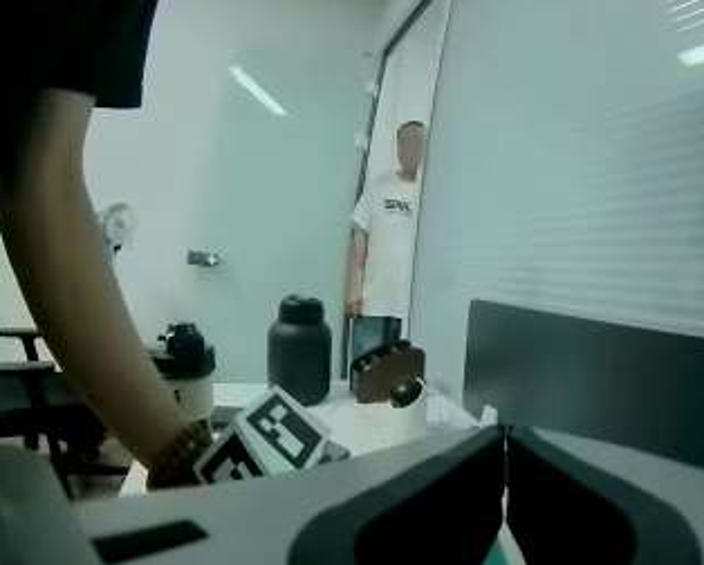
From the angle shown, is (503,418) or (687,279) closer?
(687,279)

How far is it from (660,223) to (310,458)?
0.47 metres

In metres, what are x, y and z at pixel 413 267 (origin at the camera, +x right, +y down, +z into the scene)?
(0.181, -0.044, 1.028)

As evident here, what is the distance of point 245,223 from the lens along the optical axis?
1784 mm

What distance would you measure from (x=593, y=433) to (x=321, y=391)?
54.5 cm

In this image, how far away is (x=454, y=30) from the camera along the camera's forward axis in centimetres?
94.7

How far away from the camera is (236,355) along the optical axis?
1814 mm

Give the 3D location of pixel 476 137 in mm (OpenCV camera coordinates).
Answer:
(284, -361, 754)

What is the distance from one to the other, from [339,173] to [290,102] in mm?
467

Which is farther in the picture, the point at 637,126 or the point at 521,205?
the point at 521,205

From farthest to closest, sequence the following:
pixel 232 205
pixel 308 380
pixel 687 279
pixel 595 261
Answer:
pixel 232 205 > pixel 308 380 > pixel 595 261 > pixel 687 279

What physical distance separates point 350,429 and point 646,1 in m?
0.91

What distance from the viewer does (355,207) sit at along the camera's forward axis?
1776mm

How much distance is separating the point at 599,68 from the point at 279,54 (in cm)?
179.5

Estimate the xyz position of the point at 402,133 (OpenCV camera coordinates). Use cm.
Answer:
(19.2, -67.0, 146.3)

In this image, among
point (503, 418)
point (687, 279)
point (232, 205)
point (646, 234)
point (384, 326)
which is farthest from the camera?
point (232, 205)

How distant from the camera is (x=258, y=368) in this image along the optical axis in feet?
6.02

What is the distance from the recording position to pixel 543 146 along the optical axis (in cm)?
52.5

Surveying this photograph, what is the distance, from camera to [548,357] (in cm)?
43.2

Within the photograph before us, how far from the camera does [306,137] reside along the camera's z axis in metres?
1.80

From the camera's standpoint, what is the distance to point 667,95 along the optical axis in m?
0.28

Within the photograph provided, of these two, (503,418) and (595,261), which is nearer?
(595,261)

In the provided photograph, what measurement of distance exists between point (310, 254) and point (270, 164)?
19.64 inches
